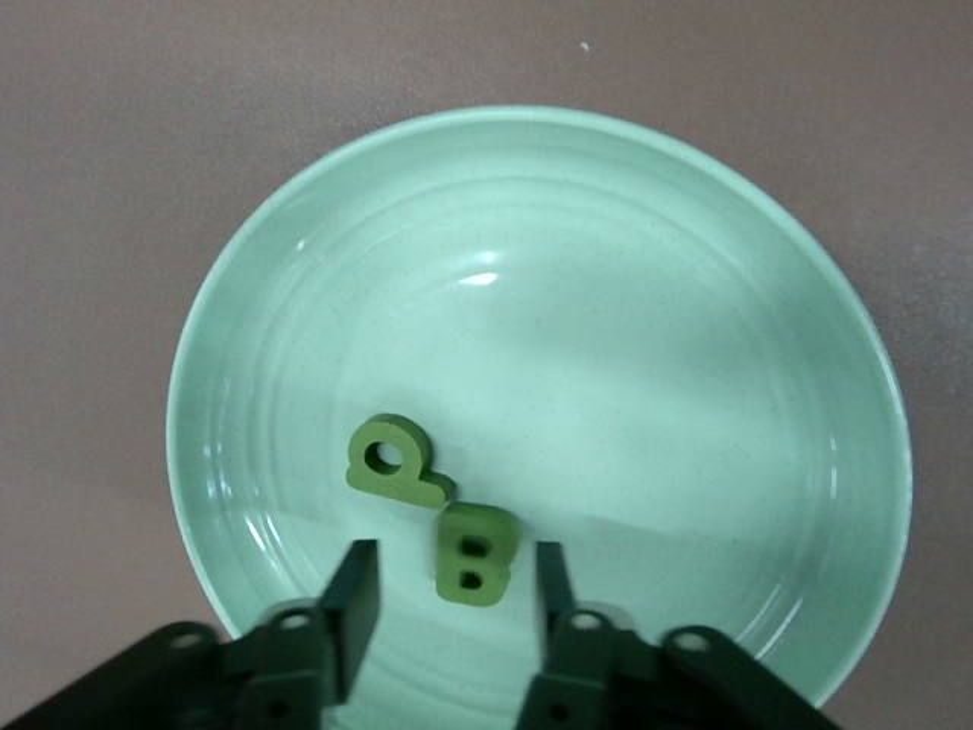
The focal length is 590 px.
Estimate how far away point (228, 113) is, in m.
0.17
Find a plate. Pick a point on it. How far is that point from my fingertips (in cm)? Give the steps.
Where the fingertips would meet: at (454, 594), depth ≈ 16.4 cm
Plate: at (608, 304), depth ≈ 16.0 cm
Forward = object depth − fingertip depth = 16.0 − 16.4 = -0.4 cm
Right of the fingertips ≈ 4.2 cm
Down from the fingertips ≈ -8.0 cm
Straight-line distance = √(forward² + right² + down²) = √((-0.4)² + 4.2² + (-8.0)²) = 9.0 cm
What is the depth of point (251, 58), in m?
0.17
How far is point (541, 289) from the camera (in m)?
0.16
